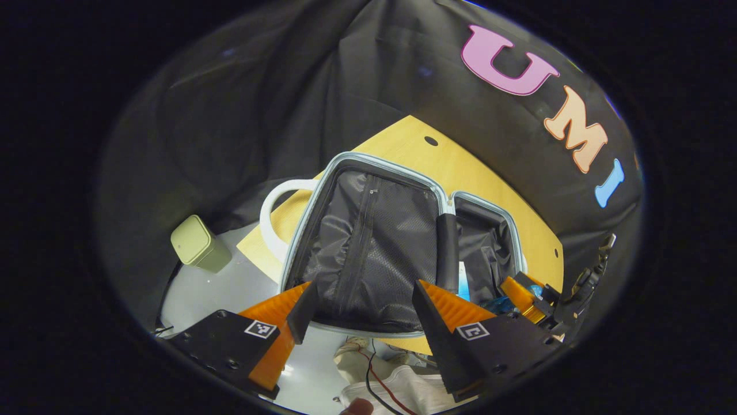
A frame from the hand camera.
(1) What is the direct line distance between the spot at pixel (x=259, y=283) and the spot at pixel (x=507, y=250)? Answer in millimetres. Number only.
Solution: 1015
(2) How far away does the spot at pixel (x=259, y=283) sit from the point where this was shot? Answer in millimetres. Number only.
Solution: 741
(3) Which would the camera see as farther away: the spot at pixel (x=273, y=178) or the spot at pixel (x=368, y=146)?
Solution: spot at pixel (x=273, y=178)
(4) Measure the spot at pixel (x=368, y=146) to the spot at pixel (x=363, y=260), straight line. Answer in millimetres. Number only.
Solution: 358
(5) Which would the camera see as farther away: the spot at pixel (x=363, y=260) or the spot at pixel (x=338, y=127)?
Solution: spot at pixel (x=338, y=127)
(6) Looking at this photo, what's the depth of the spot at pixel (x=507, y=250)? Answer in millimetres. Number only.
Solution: 348
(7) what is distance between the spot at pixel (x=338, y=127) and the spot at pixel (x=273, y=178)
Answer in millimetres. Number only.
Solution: 429
